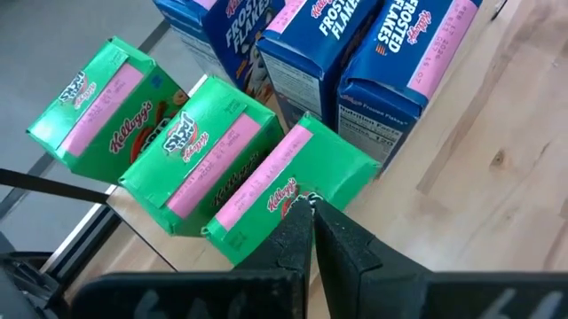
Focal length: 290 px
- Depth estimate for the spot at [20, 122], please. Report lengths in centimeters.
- Roughly 144.9 cm
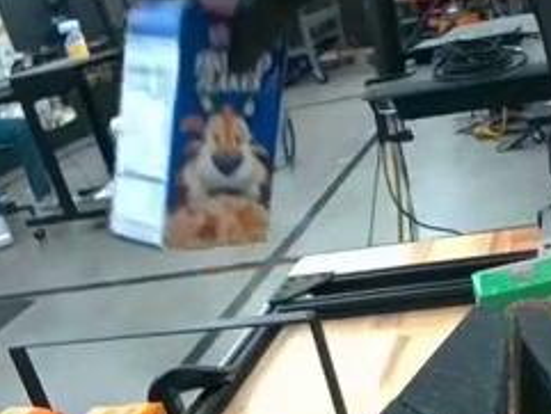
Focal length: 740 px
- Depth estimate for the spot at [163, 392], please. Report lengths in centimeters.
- Roughly 70.8 cm
